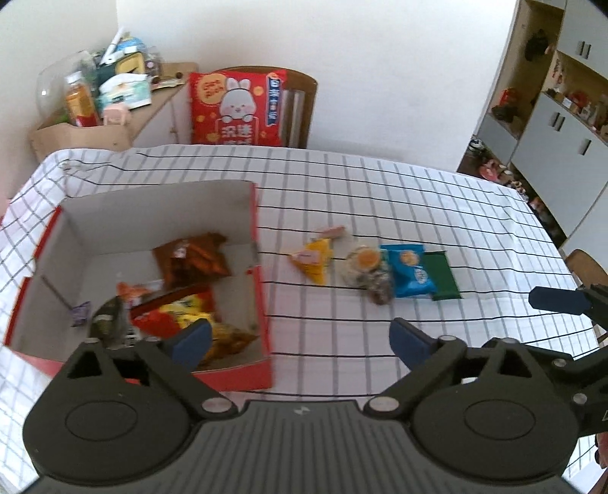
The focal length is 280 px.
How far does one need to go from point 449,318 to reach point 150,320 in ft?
1.19

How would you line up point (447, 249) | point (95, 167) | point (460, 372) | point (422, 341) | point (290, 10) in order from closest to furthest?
1. point (460, 372)
2. point (422, 341)
3. point (447, 249)
4. point (95, 167)
5. point (290, 10)

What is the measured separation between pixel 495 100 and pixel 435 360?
3.27 metres

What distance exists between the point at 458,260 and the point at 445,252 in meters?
0.03

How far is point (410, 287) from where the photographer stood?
1.117 ft

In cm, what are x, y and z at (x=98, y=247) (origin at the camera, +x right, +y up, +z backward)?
(-29.5, 0.7, -33.8)

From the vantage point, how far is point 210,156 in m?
0.52

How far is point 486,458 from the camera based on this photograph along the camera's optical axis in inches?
1.30

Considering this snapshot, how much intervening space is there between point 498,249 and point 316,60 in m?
0.91

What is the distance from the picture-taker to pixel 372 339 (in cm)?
31.9

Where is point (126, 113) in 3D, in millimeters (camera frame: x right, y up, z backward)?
(-431, 343, -542)

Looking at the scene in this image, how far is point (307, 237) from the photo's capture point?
0.41 metres

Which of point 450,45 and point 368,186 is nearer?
point 368,186

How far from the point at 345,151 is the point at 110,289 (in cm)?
113.6

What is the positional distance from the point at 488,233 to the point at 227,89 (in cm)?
90.6

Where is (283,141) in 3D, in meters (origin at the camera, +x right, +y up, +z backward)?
(-0.071, 0.442, -1.075)

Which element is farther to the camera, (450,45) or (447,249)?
(450,45)

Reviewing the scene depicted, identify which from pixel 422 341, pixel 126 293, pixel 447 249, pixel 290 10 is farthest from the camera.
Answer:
pixel 290 10

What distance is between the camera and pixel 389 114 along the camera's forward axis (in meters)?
1.08

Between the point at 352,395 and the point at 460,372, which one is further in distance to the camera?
the point at 352,395

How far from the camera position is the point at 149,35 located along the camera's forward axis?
743 millimetres

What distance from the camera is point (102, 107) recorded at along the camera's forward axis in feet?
1.81

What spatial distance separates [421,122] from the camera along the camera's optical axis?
1094mm
